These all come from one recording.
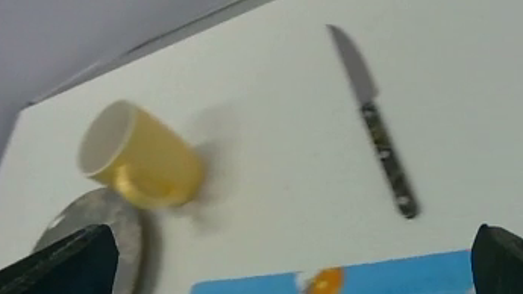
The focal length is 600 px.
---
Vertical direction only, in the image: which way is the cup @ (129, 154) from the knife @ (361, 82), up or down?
Down
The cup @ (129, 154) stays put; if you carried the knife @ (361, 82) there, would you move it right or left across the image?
Left
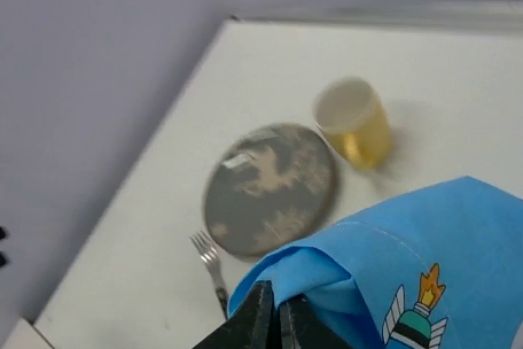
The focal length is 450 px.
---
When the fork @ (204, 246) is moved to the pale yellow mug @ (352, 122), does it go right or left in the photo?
Right
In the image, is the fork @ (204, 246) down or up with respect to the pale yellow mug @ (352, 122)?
Down
